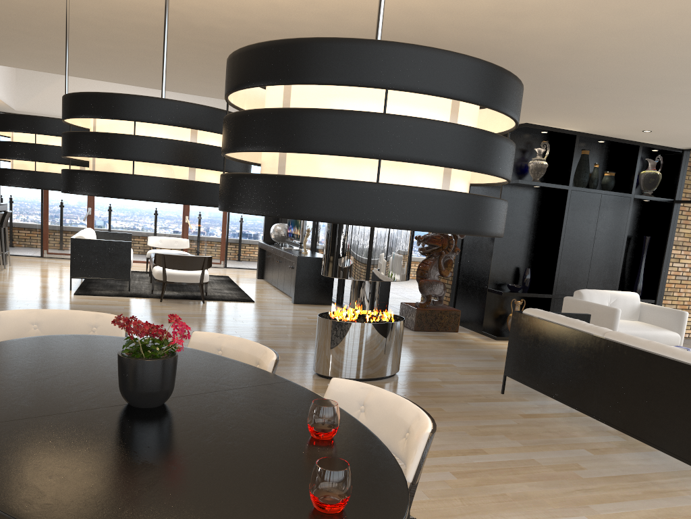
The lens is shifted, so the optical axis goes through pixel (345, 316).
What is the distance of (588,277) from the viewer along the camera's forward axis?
8060mm

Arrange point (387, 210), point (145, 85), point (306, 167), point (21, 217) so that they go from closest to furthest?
point (387, 210), point (306, 167), point (145, 85), point (21, 217)

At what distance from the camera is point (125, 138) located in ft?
4.95

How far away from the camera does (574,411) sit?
4.96 m

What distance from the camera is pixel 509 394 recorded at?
5.29m

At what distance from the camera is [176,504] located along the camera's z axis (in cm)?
131

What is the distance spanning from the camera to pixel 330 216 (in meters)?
0.88

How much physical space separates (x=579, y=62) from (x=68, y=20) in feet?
12.2

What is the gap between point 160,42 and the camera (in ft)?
16.9

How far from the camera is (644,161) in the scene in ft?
27.7

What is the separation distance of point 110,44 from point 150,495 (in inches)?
205

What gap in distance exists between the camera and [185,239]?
1159cm

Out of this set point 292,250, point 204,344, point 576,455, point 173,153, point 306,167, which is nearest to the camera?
point 306,167

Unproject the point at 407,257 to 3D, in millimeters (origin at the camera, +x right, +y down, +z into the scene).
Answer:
(547, -527, 5282)

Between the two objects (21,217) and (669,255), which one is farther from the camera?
(21,217)

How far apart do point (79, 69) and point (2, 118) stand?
5210 mm

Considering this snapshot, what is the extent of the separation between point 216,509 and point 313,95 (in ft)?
2.91

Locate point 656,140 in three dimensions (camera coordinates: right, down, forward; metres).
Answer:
(4.01, -2.27, 7.67)

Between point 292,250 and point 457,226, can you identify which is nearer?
point 457,226

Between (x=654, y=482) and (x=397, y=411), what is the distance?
2.39 meters

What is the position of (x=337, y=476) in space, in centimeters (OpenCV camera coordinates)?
(-2, 35, 131)

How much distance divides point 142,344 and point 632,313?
6.34 meters

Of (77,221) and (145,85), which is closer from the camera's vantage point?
(145,85)
